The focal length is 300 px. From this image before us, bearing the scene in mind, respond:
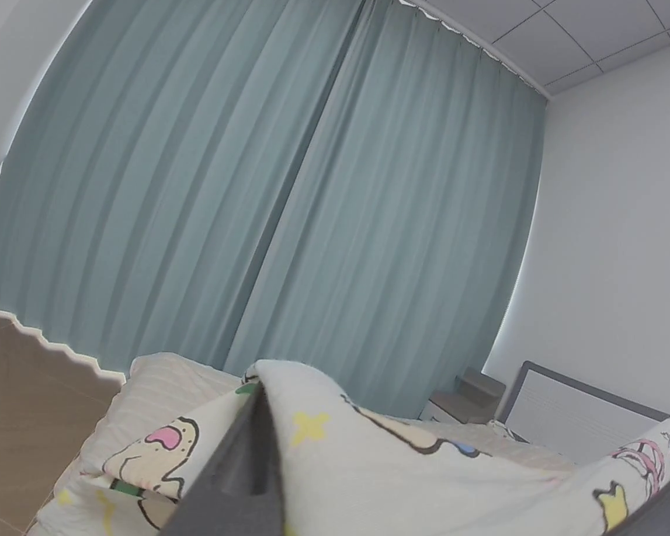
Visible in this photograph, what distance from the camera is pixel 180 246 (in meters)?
1.356

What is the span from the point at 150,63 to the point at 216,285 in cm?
126.4

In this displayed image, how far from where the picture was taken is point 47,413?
0.865 meters

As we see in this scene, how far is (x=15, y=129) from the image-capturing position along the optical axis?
0.979 metres

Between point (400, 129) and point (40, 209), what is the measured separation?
208.6 centimetres

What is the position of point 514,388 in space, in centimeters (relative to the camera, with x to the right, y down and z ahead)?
(115.3, 79.1, 178.6)

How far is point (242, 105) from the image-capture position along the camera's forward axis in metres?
1.363

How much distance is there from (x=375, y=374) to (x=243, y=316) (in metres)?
0.828

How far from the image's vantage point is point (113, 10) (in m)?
1.048

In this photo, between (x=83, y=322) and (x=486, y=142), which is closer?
(x=83, y=322)

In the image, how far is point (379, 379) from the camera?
1.767m

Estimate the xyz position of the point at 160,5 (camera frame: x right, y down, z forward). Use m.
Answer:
(-0.971, -1.490, 1.137)

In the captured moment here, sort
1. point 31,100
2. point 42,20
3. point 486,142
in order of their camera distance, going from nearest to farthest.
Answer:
point 42,20 < point 31,100 < point 486,142

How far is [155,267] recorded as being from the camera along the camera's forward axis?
4.414 feet

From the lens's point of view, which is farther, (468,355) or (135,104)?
(468,355)

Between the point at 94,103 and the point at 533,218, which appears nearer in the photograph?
the point at 94,103

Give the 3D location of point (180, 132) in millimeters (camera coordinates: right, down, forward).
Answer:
(-775, -674, 1299)

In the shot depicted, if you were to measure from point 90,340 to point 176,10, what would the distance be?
1.936 meters

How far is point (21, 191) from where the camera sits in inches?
41.72

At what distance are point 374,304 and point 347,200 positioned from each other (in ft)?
1.927

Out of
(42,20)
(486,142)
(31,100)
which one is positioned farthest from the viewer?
(486,142)

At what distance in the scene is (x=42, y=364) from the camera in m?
1.085

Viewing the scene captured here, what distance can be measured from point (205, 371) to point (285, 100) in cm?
138.0
